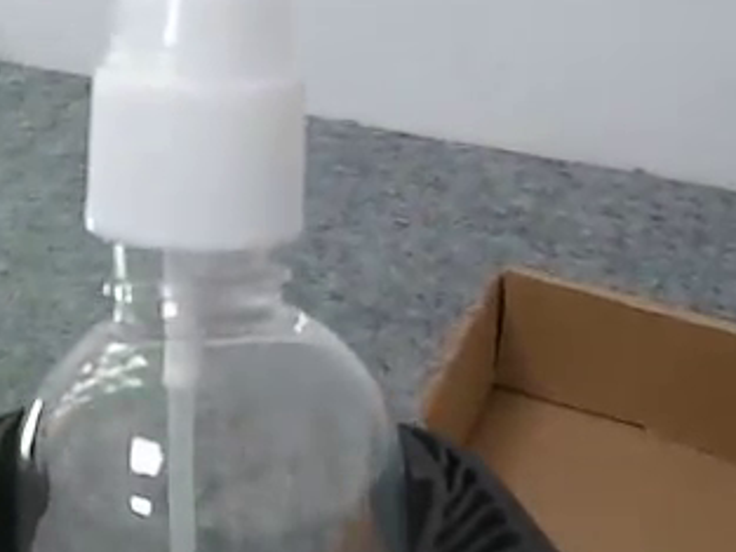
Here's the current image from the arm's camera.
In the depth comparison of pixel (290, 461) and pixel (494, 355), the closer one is pixel (290, 461).
